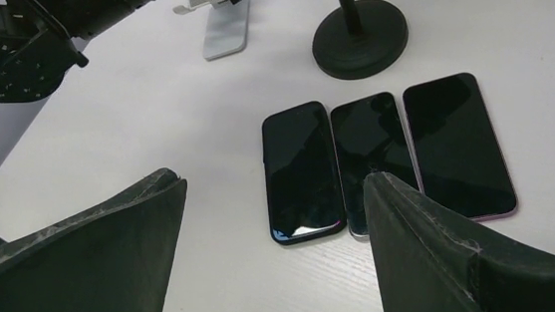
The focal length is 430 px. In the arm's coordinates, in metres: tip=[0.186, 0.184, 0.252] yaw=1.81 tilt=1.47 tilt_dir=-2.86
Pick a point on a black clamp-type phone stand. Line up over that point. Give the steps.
Black clamp-type phone stand: pixel (361, 38)
Spot straight below the gripper: (404, 309)
Error right in the image ~ -0.001 m
Error up in the image ~ 0.285 m
Image right, in the arm's axes = (cos(yaw), sin(yaw)) = (cos(1.81), sin(1.81)) = (-0.237, 0.972)
Image up, in the arm's axes = (-sin(yaw), cos(yaw)) = (-0.972, -0.237)
Move = error right * image right + error up * image up = -0.001 * (-0.237, 0.972) + 0.285 * (-0.972, -0.237) = (-0.277, -0.069) m
Goal = tip + move = (0.186, 0.184) + (-0.277, -0.069) = (-0.091, 0.115) m
Length of the move = sqrt((-0.277)**2 + (-0.069)**2) = 0.285 m
Lined up before the move (within 0.02 m)? 0.285 >= 0.02, so no
